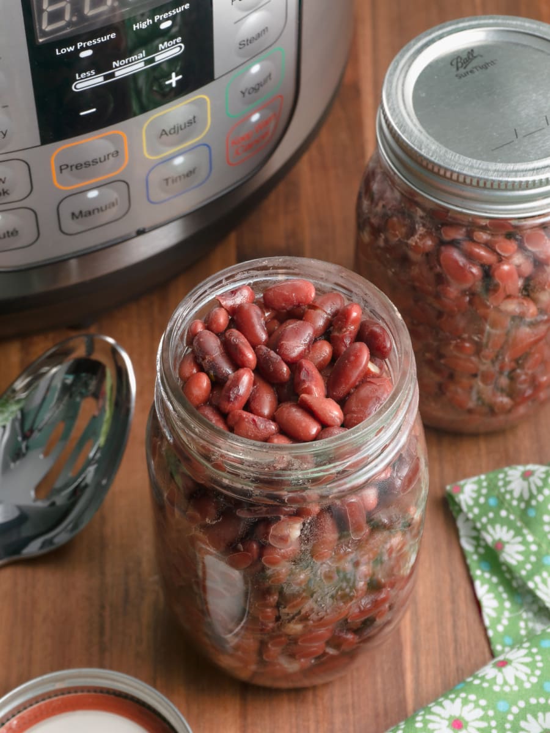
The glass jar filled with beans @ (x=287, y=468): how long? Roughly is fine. 5 inches
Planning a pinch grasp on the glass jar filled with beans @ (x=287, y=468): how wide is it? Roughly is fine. 3 inches
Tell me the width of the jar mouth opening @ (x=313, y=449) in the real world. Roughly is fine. 3 inches
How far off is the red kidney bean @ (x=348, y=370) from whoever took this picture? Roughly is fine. 19 inches
